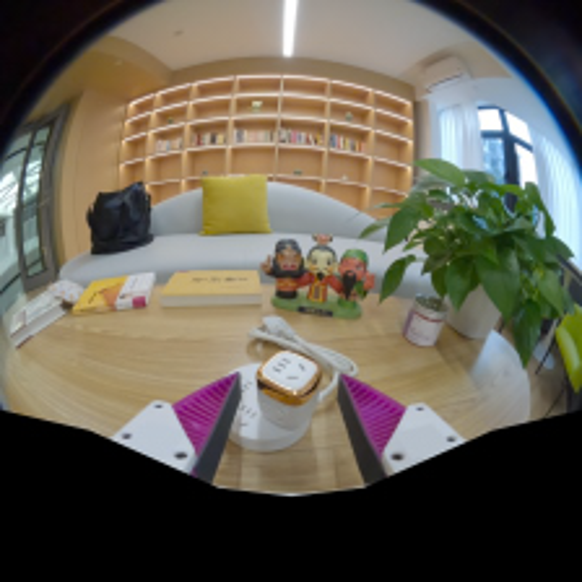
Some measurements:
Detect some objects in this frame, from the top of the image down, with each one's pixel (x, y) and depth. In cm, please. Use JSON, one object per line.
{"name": "wooden bookshelf", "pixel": [352, 144], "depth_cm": 233.4}
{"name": "yellow pillow", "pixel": [237, 203], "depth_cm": 117.9}
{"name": "light gray sofa", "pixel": [297, 214], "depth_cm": 130.9}
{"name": "black bag", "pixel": [120, 222], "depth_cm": 80.5}
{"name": "colorful figurine", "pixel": [323, 263], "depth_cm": 39.4}
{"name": "colorful figurine", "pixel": [287, 266], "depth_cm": 40.6}
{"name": "colorful figurine", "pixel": [357, 281], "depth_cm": 39.0}
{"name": "yellow book", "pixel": [188, 287], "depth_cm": 42.6}
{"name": "yellow book", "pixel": [131, 292], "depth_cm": 39.5}
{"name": "white can", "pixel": [427, 315], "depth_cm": 31.4}
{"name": "white power strip", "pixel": [250, 430], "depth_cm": 17.1}

